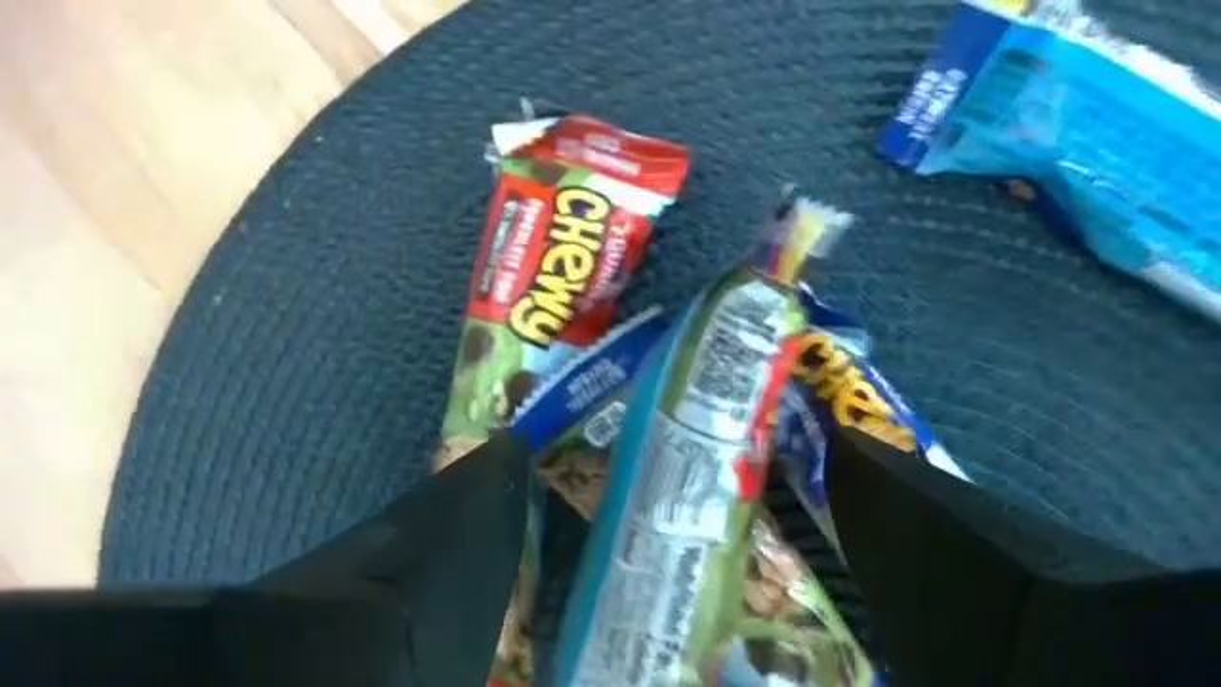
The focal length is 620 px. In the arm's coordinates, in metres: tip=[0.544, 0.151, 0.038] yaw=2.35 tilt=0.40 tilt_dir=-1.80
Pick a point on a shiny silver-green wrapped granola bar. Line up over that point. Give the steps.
Shiny silver-green wrapped granola bar: at (722, 430)
Spot straight below the gripper: (680, 451)
Error right in the image ≈ 0.008 m
Error up in the image ≈ 0.005 m
Image right, in the arm's axes = (cos(yaw), sin(yaw)) = (cos(2.35), sin(2.35)) = (-0.703, 0.711)
Image up, in the arm's axes = (-sin(yaw), cos(yaw)) = (-0.711, -0.703)
Move = error right · image right + error up · image up = 0.008 · (-0.703, 0.711) + 0.005 · (-0.711, -0.703) = (-0.009, 0.002) m
Goal = tip + move = (0.544, 0.151) + (-0.009, 0.002) = (0.535, 0.153) m
Distance to move = √((-0.009)² + 0.002²) = 0.009 m
Lined up already (within 0.02 m)? 0.009 < 0.02, so yes
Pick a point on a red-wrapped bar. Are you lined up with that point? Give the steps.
Red-wrapped bar: at (554, 258)
Spot straight below the gripper: (680, 451)
Error right in the image ≈ -0.028 m
Error up in the image ≈ 0.036 m
Image right, in the arm's axes = (cos(yaw), sin(yaw)) = (cos(2.35), sin(2.35)) = (-0.703, 0.711)
Image up, in the arm's axes = (-sin(yaw), cos(yaw)) = (-0.711, -0.703)
Move = error right · image right + error up · image up = -0.028 · (-0.703, 0.711) + 0.036 · (-0.711, -0.703) = (-0.006, -0.045) m
Goal = tip + move = (0.544, 0.151) + (-0.006, -0.045) = (0.538, 0.106) m
Distance to move = √((-0.006)² + (-0.045)²) = 0.045 m
Lined up (within 0.02 m)? 0.045 ≥ 0.02, so no
